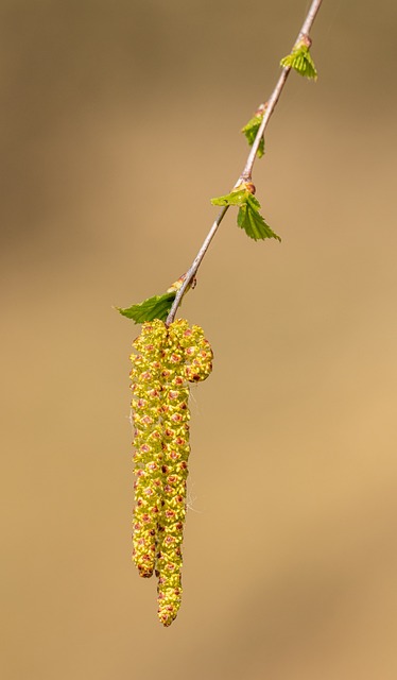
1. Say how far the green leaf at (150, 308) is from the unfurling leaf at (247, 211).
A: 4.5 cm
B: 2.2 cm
B
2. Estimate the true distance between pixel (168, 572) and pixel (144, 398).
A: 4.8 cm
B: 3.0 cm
B
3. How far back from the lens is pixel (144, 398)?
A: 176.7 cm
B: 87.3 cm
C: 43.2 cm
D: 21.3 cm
D
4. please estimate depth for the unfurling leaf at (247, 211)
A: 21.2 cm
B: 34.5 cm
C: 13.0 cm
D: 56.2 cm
A
